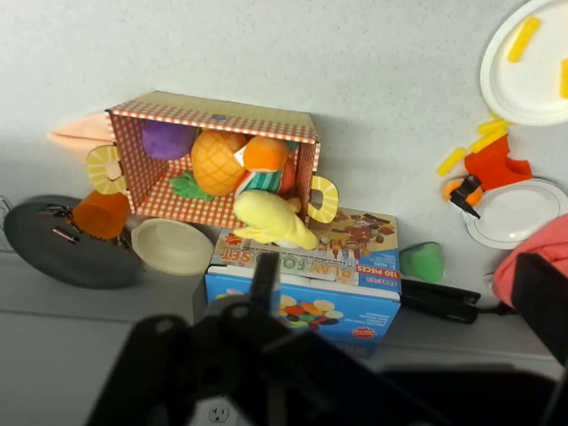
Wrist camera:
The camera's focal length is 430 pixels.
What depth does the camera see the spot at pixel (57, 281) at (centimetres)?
97.1 centimetres.
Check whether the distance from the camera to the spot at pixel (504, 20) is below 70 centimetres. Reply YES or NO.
YES.
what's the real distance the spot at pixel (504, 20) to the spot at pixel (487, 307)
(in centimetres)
58.3 centimetres.
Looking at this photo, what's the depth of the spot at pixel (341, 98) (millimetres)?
588 millimetres.
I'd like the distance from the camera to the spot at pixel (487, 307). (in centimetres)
86.6 centimetres.
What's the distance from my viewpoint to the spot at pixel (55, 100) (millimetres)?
663 millimetres.
